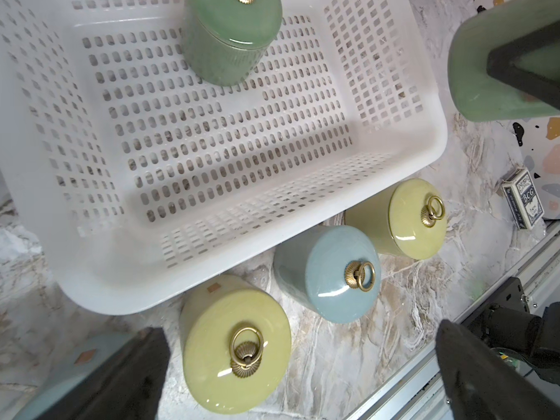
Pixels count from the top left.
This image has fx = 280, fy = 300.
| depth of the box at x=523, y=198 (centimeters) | 50.0 |
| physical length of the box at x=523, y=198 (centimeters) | 9.6 |
